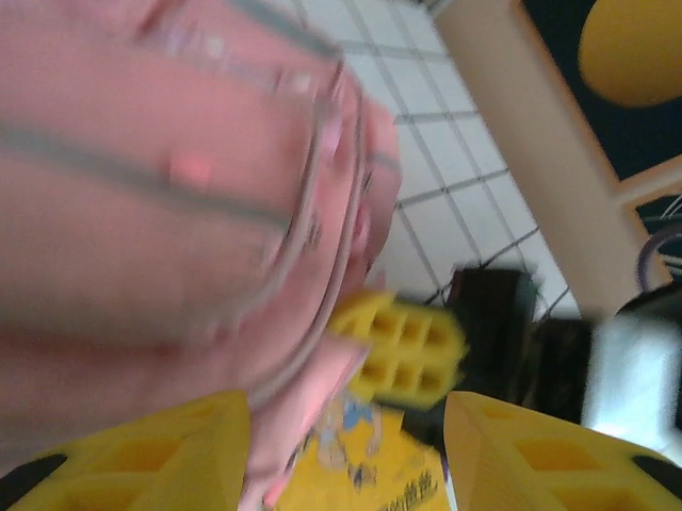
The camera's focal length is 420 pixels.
which farther the point at <197, 451> or the point at <435, 205>: the point at <435, 205>
the point at <493, 79> depth from viewpoint: 67 centimeters
distance camera to the point at <658, 381>: 13 centimeters
the point at <517, 414> compared to the point at <320, 381>, nearer: the point at <517, 414>
measured depth of the point at <545, 444>: 7 centimeters
the point at <493, 79> to the point at <320, 381> dist: 67 centimeters
